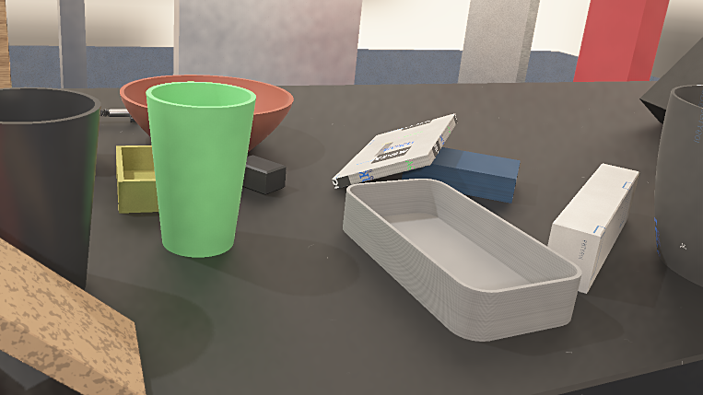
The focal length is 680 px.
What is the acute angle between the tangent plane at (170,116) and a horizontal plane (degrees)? 84 degrees
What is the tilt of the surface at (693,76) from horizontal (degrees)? 51 degrees
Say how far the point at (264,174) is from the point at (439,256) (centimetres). 15.5 centimetres
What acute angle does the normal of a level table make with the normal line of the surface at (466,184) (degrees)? 90 degrees
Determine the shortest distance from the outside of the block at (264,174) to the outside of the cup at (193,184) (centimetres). 7.2 centimetres
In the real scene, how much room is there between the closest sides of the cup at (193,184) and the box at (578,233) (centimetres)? 19.6 centimetres
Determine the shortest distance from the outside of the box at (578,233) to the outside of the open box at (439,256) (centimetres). 1.0 centimetres
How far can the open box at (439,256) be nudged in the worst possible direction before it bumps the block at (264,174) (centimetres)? 7.5 centimetres
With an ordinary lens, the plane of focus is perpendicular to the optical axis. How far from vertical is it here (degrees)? 21 degrees
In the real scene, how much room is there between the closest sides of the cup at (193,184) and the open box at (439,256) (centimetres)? 7.7 centimetres
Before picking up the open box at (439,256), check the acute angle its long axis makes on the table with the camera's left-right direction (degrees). 63 degrees
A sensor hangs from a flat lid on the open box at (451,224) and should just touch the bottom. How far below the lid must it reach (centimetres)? 2.8 centimetres
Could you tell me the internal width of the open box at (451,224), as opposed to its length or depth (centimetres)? 7.7 centimetres
